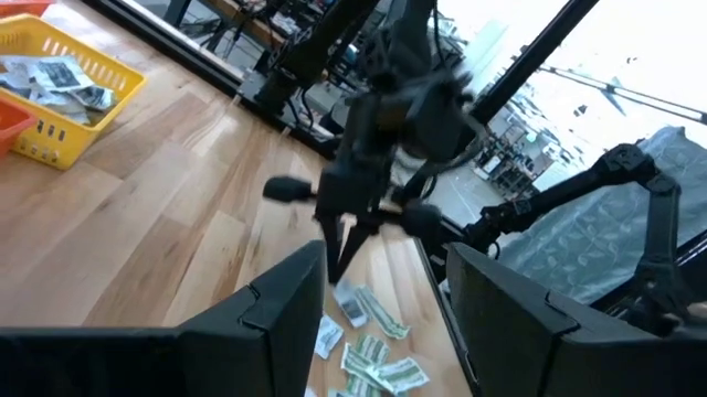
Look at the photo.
**need to line up on the red basket at (18,120), how much each way
Use inches.**
Left by 9.9 inches and up by 0.9 inches.

**left or right of the gripper, the yellow basket at (55,141)?**
Left.

**Along the gripper's pointing direction, how far is the fingertip plane from the yellow basket at (55,141) in inches?**
Approximately 7.4 inches.

**How far ahead, along the approach direction, is the red basket at (18,120) from the gripper fingers in inches?**
Approximately 6.3 inches.

